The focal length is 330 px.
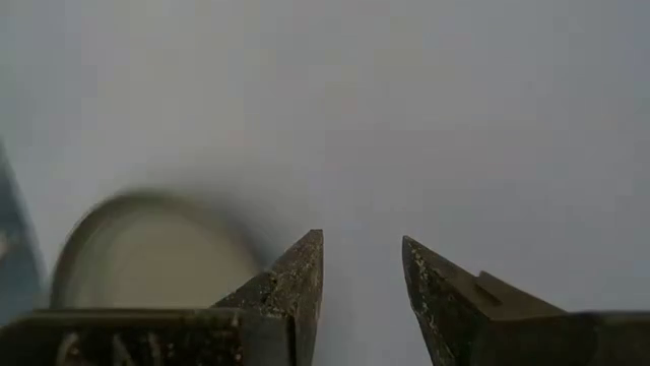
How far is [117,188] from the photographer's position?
9.55 inches

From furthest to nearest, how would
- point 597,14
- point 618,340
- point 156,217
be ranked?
point 156,217 > point 597,14 > point 618,340

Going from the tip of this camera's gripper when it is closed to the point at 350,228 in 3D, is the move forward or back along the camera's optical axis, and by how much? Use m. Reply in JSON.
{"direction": "forward", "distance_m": 0.068}

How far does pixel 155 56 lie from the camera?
23.2 centimetres

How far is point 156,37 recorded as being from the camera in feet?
0.760

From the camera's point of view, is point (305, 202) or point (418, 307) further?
point (305, 202)

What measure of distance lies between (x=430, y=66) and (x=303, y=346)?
0.472 feet

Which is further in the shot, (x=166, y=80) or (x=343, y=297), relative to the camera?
(x=166, y=80)

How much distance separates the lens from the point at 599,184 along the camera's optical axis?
138 millimetres

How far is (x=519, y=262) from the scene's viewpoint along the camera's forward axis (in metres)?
0.148

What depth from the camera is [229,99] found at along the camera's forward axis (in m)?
0.208

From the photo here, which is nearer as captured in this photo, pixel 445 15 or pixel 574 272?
pixel 574 272

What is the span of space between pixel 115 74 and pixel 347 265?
0.733ft

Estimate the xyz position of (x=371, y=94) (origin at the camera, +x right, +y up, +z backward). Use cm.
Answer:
(2.4, 4.8, -17.5)

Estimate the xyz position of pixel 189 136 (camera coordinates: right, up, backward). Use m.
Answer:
(-0.091, 0.032, -0.219)

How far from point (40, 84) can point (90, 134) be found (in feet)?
0.266

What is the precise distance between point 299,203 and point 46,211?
233mm

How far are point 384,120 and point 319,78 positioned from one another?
0.045 m

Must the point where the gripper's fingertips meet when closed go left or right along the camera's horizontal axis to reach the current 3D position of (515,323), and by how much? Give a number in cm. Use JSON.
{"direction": "right", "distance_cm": 1.9}

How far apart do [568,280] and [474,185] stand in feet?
0.182

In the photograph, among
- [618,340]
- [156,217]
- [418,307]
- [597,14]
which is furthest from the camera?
[156,217]

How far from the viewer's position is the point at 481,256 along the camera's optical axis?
0.154 meters

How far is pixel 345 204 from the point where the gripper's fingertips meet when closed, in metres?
0.070

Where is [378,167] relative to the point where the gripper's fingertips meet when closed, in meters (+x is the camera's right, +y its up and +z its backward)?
(0.017, 0.028, -0.064)

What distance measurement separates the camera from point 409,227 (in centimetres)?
16.6

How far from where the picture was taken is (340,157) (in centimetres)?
18.0

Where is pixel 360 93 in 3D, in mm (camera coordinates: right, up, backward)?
(18, 49, -177)
